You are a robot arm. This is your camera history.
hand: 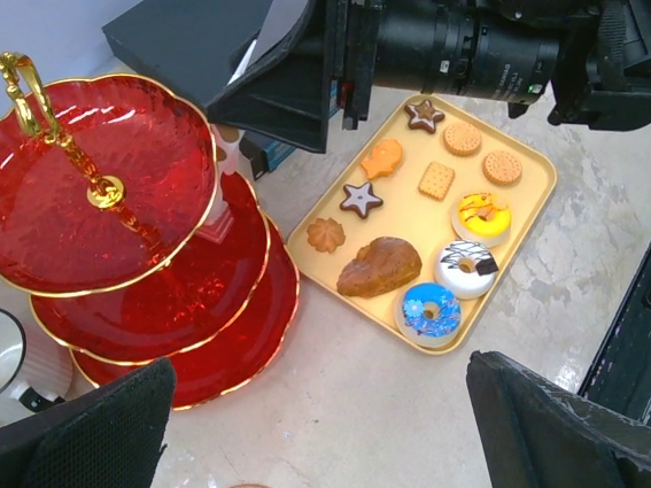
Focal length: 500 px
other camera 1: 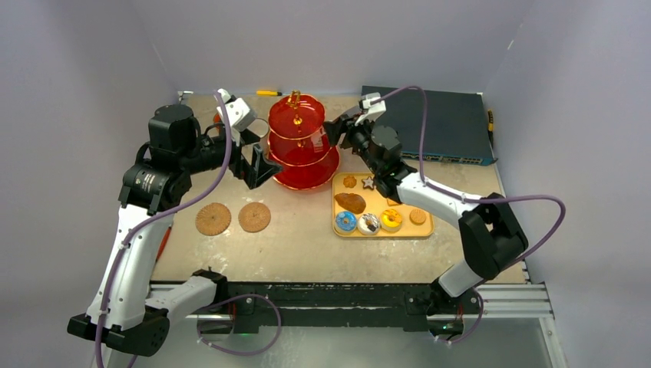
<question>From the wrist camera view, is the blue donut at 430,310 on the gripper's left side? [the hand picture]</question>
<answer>No.</answer>
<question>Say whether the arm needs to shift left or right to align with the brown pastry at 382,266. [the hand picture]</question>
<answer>Right, that's it.</answer>
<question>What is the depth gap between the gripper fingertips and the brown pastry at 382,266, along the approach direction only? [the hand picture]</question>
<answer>It's 0.290 m.</answer>
